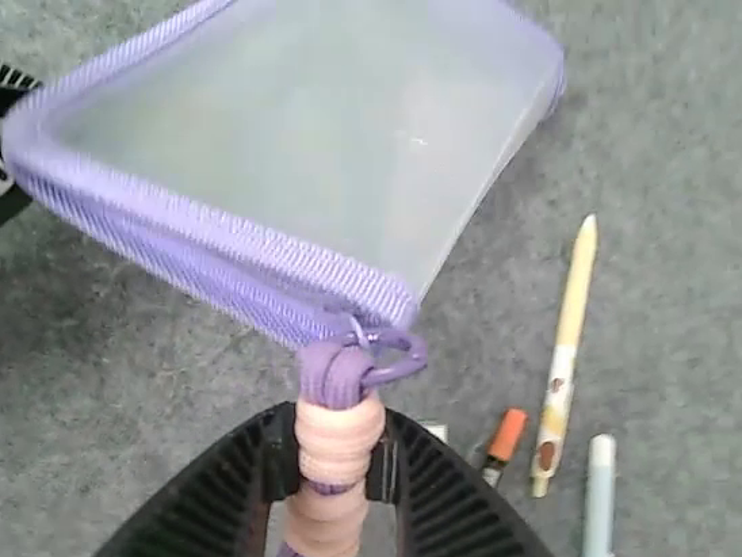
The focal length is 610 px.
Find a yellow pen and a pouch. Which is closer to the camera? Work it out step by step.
Yellow pen: at (565, 340), depth ~ 31.6 cm
Pouch: at (295, 134), depth ~ 26.5 cm
Compare the depths: 26.5 < 31.6
Closer to the camera: pouch
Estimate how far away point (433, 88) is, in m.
0.288
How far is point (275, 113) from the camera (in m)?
0.264
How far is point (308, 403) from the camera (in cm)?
12.1
